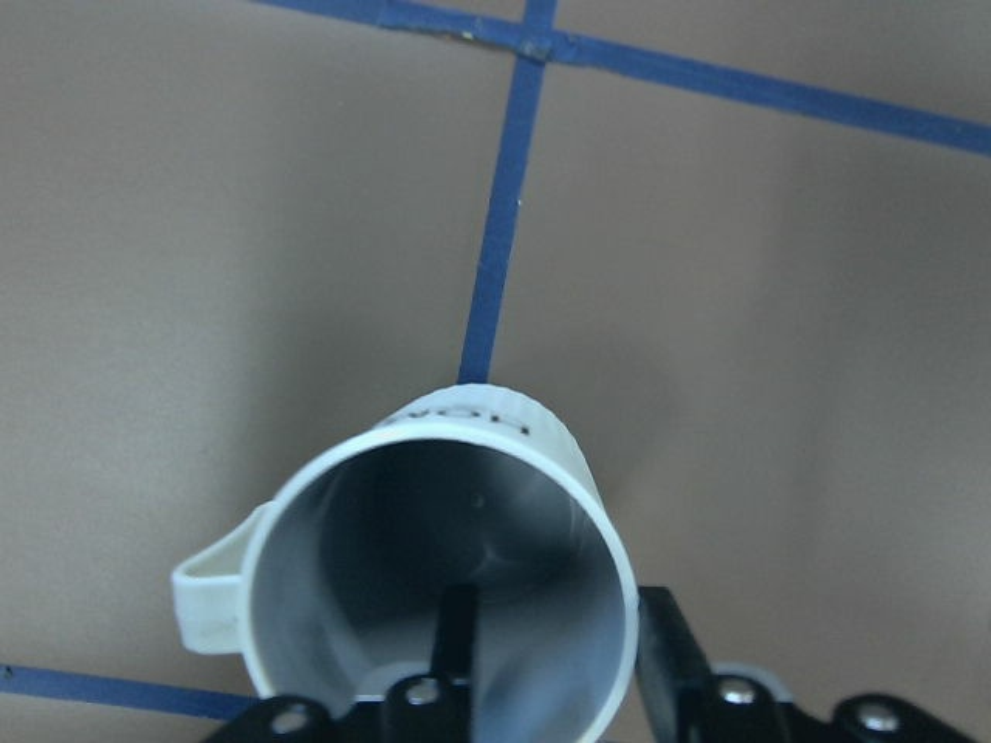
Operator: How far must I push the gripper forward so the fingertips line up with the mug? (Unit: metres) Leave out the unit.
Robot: 0.026
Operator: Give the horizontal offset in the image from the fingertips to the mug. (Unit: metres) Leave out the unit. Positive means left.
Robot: +0.059
